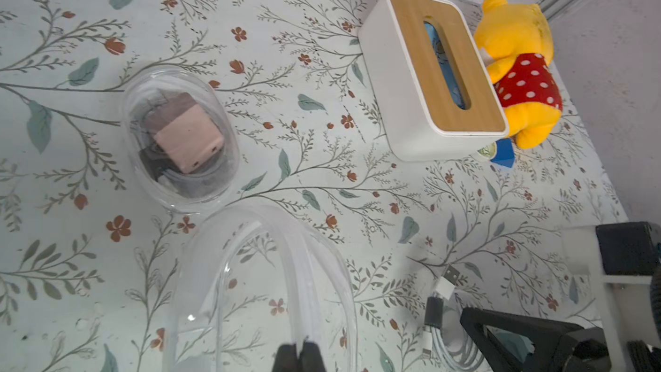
The estimated length of the closed case at (214,186) is 12.7 cm.
The distance from the camera to the closed case at (214,186) is 25.4 cm.
Relative to the camera, the pink charger at (186,136) sits at a depth of 24.0 cm.
